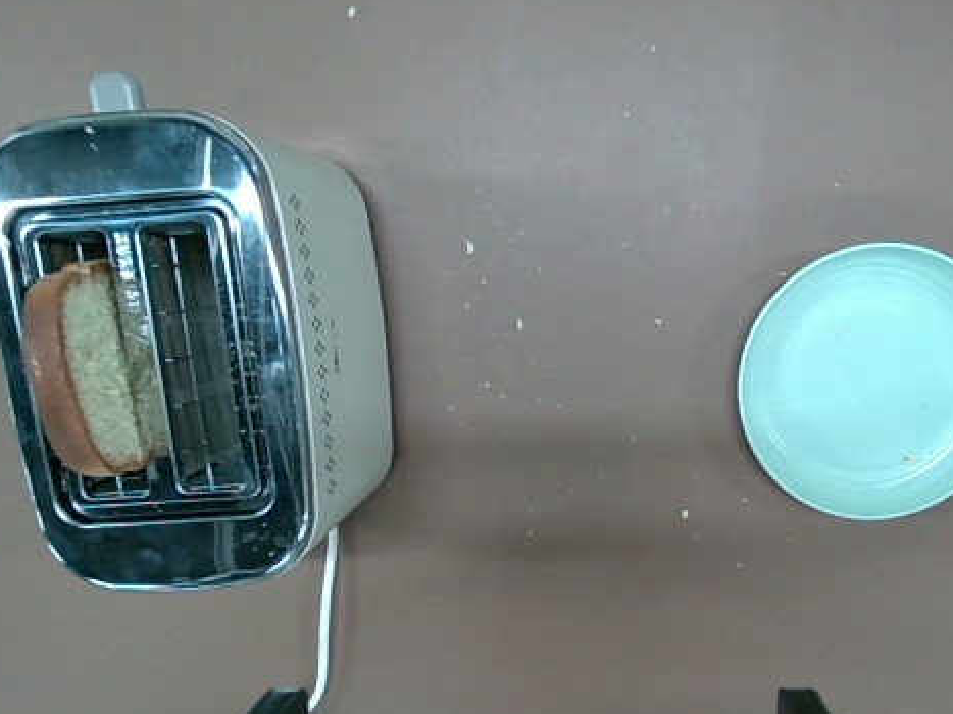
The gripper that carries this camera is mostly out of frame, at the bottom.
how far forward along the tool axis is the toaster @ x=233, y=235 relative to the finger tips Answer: 23.9 cm
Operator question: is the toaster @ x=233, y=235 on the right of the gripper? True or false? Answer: false
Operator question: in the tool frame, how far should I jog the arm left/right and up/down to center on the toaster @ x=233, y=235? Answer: left 17.1 cm, up 12.7 cm
